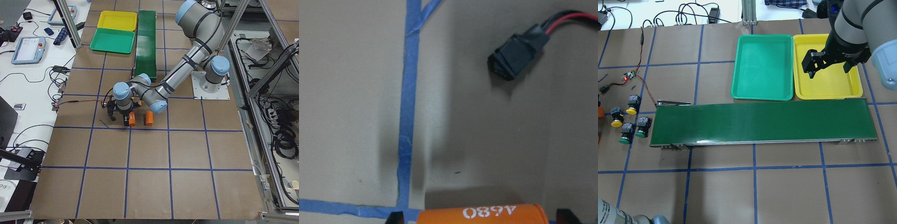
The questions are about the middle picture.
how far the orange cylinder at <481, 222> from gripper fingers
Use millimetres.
The gap is 9 mm.
